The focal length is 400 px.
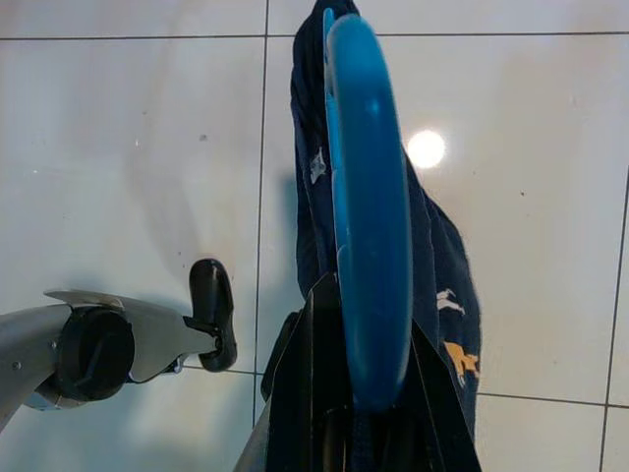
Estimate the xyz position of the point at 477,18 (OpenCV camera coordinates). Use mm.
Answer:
(254, -329, 613)

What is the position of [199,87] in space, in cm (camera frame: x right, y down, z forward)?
(-19.6, -24.0, 66.5)

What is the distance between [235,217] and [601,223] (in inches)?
23.07

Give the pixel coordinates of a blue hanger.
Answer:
[370,206]

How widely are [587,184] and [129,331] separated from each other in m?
0.669

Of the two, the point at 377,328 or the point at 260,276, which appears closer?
the point at 377,328

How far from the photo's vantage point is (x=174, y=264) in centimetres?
69.3

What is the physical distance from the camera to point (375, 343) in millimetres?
63

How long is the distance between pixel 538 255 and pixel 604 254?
100 mm

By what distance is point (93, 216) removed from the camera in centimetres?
70.2

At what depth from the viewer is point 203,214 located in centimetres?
67.7

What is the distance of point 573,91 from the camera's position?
60.3cm

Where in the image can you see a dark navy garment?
(448, 295)

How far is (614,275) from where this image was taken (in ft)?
2.018

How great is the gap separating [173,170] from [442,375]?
0.675m

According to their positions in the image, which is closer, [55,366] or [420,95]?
[55,366]

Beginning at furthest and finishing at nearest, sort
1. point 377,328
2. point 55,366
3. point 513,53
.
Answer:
point 513,53
point 55,366
point 377,328

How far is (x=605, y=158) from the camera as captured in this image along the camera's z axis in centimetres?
60.2

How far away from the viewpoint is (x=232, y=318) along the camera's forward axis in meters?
0.690
